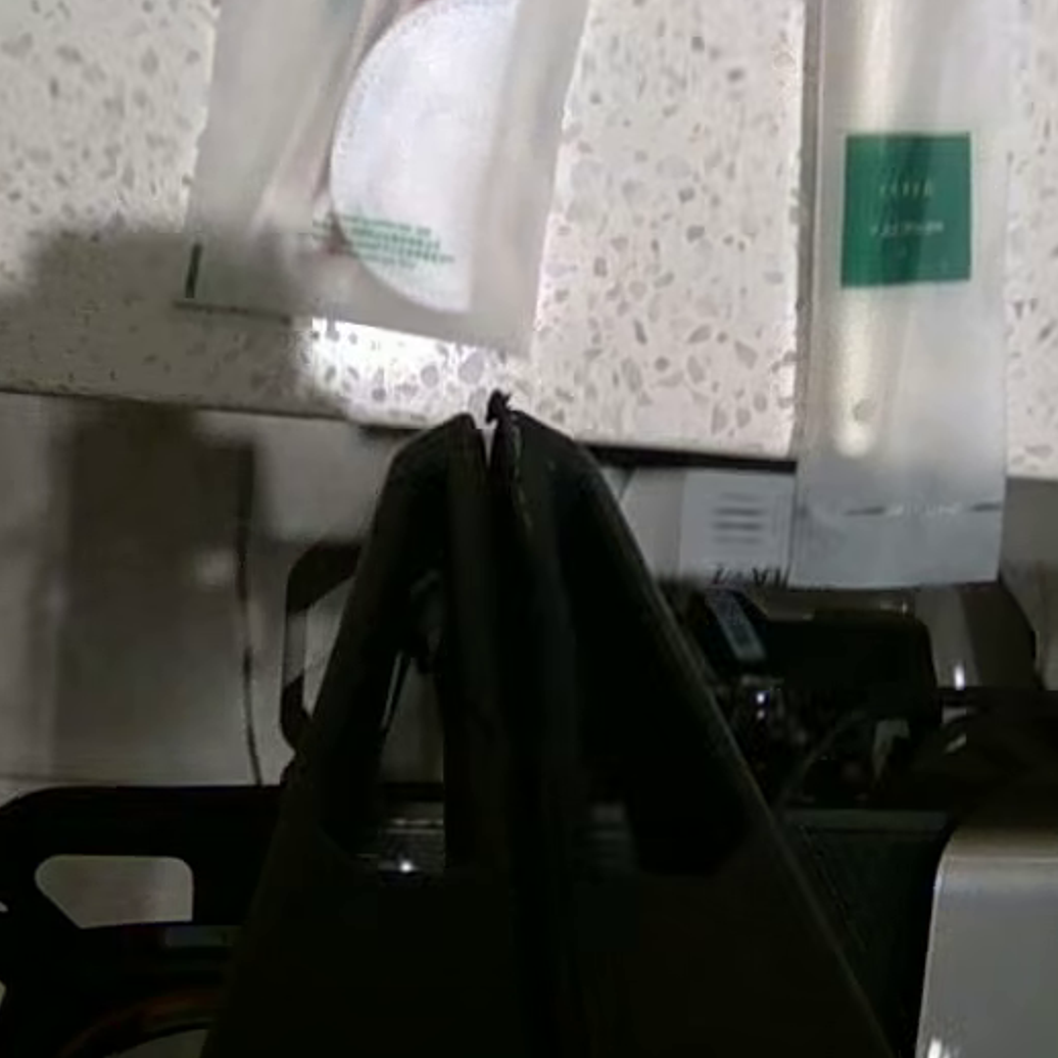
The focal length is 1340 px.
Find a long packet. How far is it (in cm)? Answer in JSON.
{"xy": [899, 370], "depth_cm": 25.8}
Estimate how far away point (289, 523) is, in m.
1.145
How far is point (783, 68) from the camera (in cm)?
25.7
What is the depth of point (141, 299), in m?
0.253
